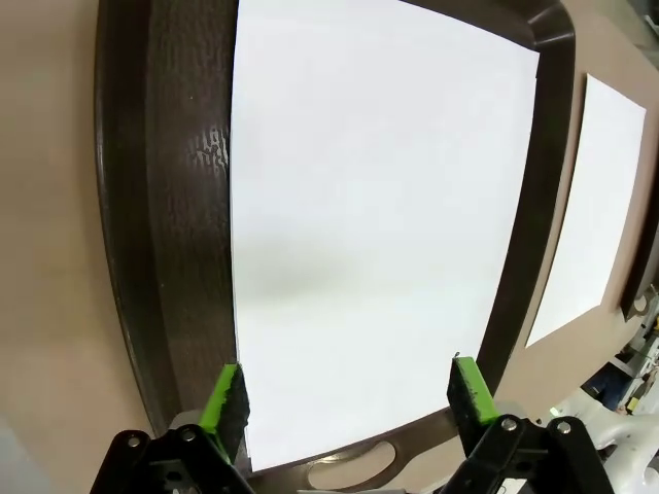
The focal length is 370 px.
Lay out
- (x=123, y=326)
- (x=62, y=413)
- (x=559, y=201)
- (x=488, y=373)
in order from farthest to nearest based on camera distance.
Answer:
(x=488, y=373) → (x=559, y=201) → (x=62, y=413) → (x=123, y=326)

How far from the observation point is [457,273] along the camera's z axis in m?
0.258

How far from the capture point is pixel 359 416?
0.275 m

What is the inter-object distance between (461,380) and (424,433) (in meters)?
0.242

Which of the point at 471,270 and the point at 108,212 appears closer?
the point at 108,212

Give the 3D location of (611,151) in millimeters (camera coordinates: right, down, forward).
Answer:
(319, -112, 321)

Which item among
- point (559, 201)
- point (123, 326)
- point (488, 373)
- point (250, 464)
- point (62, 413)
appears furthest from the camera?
point (488, 373)

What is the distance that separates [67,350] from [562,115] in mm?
354

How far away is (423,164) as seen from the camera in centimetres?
20.8

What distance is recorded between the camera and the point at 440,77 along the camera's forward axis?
0.190 meters

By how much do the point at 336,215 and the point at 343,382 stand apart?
0.123 m

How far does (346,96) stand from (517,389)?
16.66 inches

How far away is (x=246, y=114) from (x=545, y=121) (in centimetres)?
21.5

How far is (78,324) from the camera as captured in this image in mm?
160

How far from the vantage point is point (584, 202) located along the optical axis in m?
0.322

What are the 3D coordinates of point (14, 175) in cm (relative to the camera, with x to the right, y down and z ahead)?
(-14.3, -3.5, 12.4)

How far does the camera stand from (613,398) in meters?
1.841

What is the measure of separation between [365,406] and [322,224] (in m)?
0.159

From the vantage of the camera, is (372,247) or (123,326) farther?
(372,247)

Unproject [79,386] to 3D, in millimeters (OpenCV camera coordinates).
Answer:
(-143, 78, 170)

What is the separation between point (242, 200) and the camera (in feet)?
0.558

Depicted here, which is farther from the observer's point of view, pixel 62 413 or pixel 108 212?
pixel 62 413

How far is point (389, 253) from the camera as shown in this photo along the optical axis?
0.222 metres
